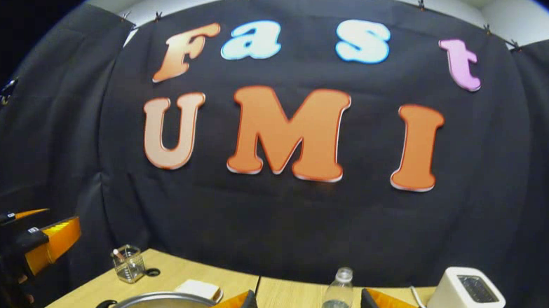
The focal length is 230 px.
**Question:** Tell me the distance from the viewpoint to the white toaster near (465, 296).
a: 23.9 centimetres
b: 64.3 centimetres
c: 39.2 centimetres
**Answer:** a

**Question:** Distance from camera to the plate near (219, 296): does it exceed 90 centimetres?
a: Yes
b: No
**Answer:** b

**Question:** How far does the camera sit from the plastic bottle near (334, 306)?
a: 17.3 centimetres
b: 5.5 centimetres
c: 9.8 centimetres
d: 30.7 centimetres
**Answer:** d

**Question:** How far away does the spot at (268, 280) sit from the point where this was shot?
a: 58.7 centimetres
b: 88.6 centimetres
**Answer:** a

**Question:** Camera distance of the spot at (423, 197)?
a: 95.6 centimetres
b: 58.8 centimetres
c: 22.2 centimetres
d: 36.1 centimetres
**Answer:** b

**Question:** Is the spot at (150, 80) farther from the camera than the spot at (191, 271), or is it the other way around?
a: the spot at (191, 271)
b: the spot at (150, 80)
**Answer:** b

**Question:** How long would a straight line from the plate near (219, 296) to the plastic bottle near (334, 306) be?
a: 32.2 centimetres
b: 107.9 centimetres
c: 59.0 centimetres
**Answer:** a

